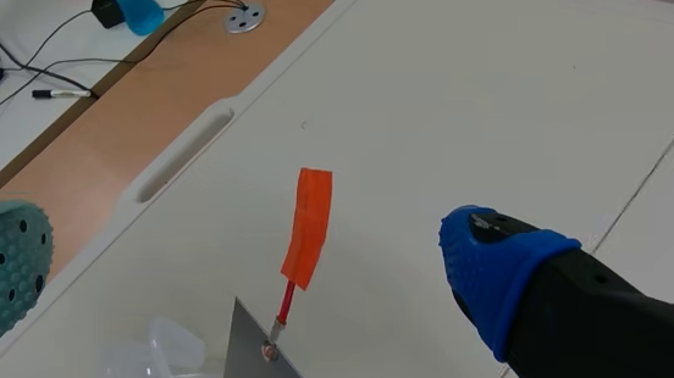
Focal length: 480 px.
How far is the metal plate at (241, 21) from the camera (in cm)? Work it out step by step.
Actual span: about 7.3 cm
Edge pixels: (225, 27), (264, 10)
Apparent span = sqrt((264 - 225)^2 + (27 - 10)^2) = 43 px
Distance = focal length * actual span / apparent span = 480 * 7.3 / 43 = 81.5 cm
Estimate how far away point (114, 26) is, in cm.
91.7
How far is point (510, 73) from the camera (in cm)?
32.3
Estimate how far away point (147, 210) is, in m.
0.359
